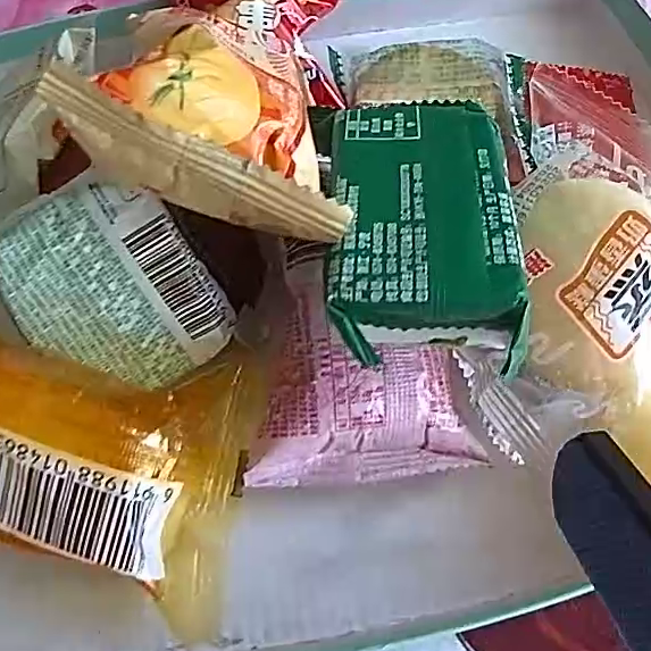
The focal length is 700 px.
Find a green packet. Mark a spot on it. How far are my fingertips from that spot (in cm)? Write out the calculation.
Where the fingertips would meet: at (264, 422), depth ≈ 12.9 cm
Green packet: at (425, 266), depth ≈ 13.6 cm
Forward = object depth - fingertip depth = 13.6 - 12.9 = 0.7 cm
Right of the fingertips ≈ 3.2 cm
Down from the fingertips ≈ -2.9 cm
Straight-line distance = √(forward² + right² + down²) = √(0.7² + 3.2² + (-2.9)²) = 4.4 cm
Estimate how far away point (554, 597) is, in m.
0.15
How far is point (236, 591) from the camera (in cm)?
17.0
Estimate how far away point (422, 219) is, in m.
0.15
